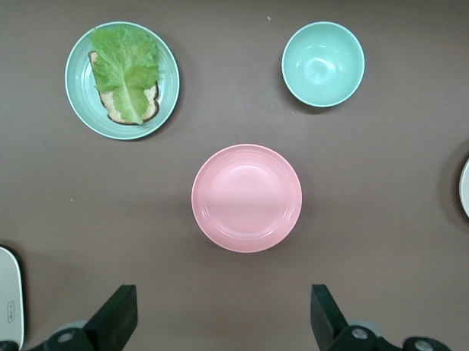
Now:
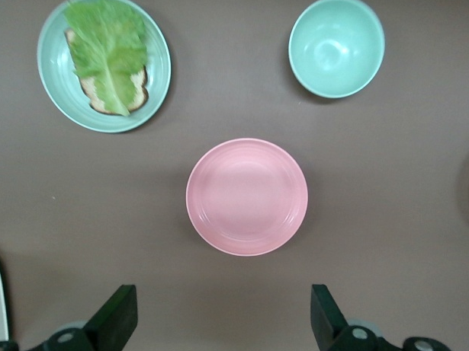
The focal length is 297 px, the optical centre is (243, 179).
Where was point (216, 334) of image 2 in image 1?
[218, 330]
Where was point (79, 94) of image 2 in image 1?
[98, 106]
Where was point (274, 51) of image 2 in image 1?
[269, 68]
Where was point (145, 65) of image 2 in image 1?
[157, 81]
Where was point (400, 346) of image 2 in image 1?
on the gripper
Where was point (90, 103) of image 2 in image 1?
[108, 114]
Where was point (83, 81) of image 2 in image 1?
[102, 95]
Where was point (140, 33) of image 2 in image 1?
[153, 54]
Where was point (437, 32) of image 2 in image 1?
[412, 51]
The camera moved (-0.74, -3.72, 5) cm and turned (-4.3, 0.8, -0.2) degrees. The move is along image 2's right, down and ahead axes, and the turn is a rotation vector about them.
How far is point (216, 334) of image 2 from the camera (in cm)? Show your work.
Same point in image 1: (218, 330)
Lens distortion: small
With the camera's turn undone = (218, 330) rotated by (4.3, -0.8, 0.2) degrees = (214, 303)
Shift in y = 303 − 334 = -31 px
Pixels from centre = 303 − 179 = 124 px
Depth = (focal length × move down − pixels from centre × move ahead) / shift = (297 × (-3.72) − 124 × 5) / (-31) = (-1104.84 − 620) / (-31) = -1724.84 / (-31) = 55.6 cm
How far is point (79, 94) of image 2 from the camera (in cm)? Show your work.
Same point in image 1: (98, 106)
Lens distortion: small
With the camera's turn undone = (98, 106) rotated by (4.3, -0.8, 0.2) degrees = (90, 81)
Shift in y = 81 − 94 = -13 px
Pixels from centre = 81 − 179 = -98 px
Depth = (focal length × move down − pixels from centre × move ahead) / shift = (297 × (-3.72) − (-98) × 5) / (-13) = (-1104.84 − (-490)) / (-13) = -614.84 / (-13) = 47.3 cm
